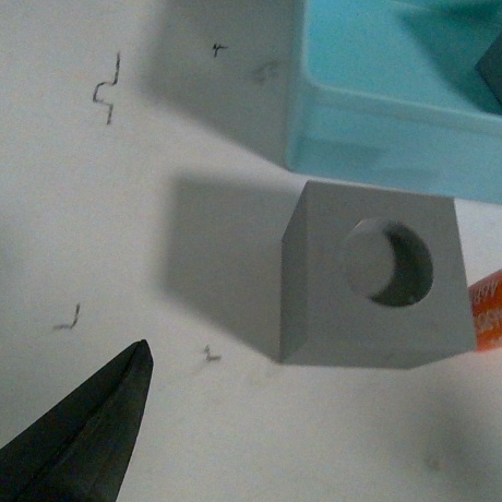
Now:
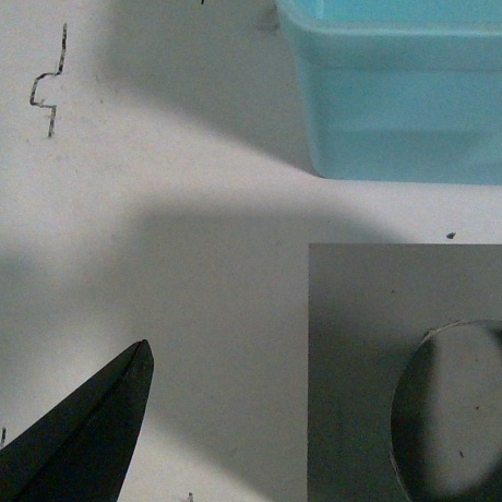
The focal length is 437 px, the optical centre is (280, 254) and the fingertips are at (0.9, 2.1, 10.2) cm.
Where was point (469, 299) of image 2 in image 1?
[378, 211]
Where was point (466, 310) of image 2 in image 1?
[376, 214]
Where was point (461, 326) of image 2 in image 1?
[372, 226]
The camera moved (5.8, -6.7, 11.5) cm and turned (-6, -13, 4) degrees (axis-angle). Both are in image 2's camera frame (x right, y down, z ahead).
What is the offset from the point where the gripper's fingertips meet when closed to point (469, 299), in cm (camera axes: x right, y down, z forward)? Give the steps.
In image 1: (378, 211)
Lens distortion: small
Without the rotation = (378, 211) rotated by (6, 13, -4) degrees = (487, 147)
Shift in y = 147 - 299 = -152 px
Pixels from centre = 147 - 254 = -107 px
Depth = (focal length × move down - pixels from centre × move ahead) / shift = (437 × (-6.7) - (-107) × 11.5) / (-152) = (-2927.9 - (-1230.5)) / (-152) = -1697.4 / (-152) = 11.2 cm
Right of the camera = (x - centre x) × depth / focal length = (469 - 280) × 11.2 / 437 = 4.8 cm
Down from the camera = (y - centre y) × depth / focal length = (299 - 254) × 11.2 / 437 = 1.2 cm
Offset = (right, down, depth) - fingertips = (4.8, 1.2, 11.2) - (0.9, 2.1, 10.2) = (3.9, -0.9, 1.0) cm
Between the fingers? maybe
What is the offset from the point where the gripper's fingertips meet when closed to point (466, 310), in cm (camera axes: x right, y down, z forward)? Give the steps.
In image 1: (376, 214)
Lens distortion: small
Without the rotation = (376, 214) rotated by (6, 13, -4) degrees = (485, 151)
Shift in y = 151 - 310 = -159 px
Pixels from centre = 151 - 254 = -103 px
Depth = (focal length × move down - pixels from centre × move ahead) / shift = (437 × (-6.7) - (-103) × 11.5) / (-159) = (-2927.9 - (-1184.5)) / (-159) = -1743.4 / (-159) = 11.0 cm
Right of the camera = (x - centre x) × depth / focal length = (466 - 280) × 11.0 / 437 = 4.7 cm
Down from the camera = (y - centre y) × depth / focal length = (310 - 254) × 11.0 / 437 = 1.4 cm
Offset = (right, down, depth) - fingertips = (4.7, 1.4, 11.0) - (0.9, 2.1, 10.2) = (3.8, -0.7, 0.8) cm
Between the fingers? maybe
